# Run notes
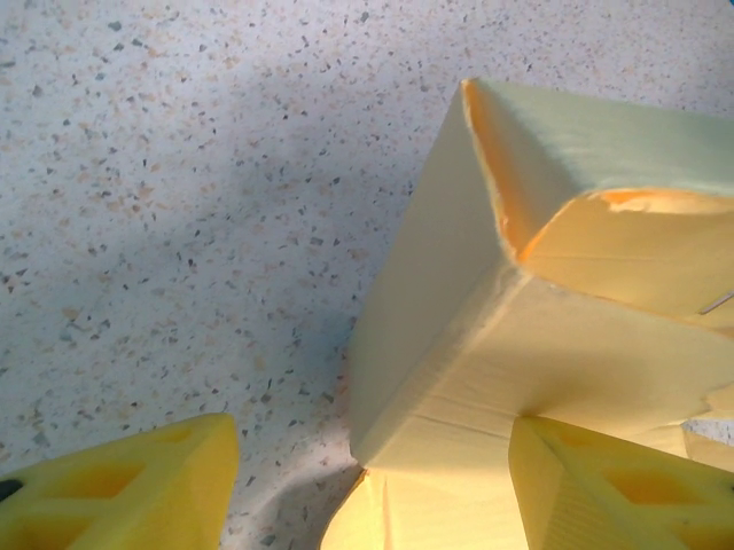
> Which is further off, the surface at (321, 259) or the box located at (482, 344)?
the surface at (321, 259)
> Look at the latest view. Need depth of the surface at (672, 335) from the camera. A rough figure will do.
78 mm
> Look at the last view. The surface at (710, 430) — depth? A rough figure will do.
224 mm
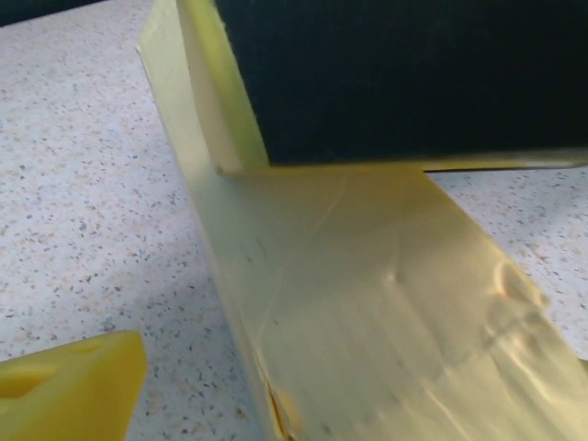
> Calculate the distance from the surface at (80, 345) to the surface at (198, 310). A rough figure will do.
97 mm
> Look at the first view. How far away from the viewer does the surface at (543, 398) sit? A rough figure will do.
91 mm
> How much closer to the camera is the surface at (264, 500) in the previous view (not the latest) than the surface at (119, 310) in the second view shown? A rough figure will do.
45 mm
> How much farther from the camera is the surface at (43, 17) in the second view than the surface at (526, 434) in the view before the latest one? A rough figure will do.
324 mm
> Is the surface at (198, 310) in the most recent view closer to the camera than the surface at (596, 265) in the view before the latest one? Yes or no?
no
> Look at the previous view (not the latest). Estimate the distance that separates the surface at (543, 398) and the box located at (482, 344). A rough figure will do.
28 mm
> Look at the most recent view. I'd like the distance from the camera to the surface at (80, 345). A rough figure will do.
82 mm
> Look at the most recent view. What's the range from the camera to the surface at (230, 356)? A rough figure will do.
163 mm
